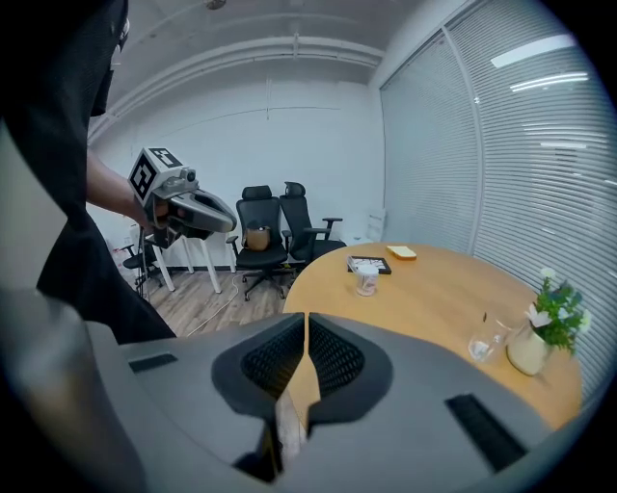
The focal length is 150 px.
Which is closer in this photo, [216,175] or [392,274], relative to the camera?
[392,274]

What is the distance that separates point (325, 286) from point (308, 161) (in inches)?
65.62

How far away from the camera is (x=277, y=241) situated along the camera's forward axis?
173.3 centimetres

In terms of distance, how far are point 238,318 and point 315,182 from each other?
5.588ft

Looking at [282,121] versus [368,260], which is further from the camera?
[282,121]

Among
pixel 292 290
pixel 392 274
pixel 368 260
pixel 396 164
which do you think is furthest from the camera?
pixel 396 164

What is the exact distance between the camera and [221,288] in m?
1.601

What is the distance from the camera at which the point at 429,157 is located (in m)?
0.839

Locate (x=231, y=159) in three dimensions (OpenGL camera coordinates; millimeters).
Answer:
(-996, 1085, -1579)

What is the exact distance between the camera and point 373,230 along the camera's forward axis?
5.987 ft

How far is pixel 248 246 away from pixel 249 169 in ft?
3.133

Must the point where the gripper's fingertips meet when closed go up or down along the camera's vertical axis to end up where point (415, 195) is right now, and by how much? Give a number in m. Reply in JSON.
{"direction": "up", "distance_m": 0.477}

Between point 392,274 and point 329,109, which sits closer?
point 392,274

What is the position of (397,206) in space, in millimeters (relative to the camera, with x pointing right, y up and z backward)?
(910, 391, -1356)

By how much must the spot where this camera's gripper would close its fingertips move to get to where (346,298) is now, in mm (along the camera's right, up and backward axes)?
(104, -92, -259)

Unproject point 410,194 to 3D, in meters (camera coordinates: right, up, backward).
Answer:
(0.916, 0.459, -1.142)

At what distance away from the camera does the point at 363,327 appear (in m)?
0.077

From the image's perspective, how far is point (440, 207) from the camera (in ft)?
2.736

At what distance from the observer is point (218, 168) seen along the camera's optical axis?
5.248 feet

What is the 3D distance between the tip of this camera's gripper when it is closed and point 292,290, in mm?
314

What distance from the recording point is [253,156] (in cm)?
158.9

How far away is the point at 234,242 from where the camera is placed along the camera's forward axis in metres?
1.431

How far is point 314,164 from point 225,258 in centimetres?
177.0

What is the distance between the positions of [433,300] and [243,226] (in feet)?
5.862

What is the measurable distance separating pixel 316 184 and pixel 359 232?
0.856 metres

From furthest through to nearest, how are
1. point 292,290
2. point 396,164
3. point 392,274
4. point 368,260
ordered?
point 396,164, point 368,260, point 392,274, point 292,290

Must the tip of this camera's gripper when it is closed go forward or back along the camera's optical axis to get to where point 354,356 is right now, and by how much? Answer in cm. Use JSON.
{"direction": "back", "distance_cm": 4.9}
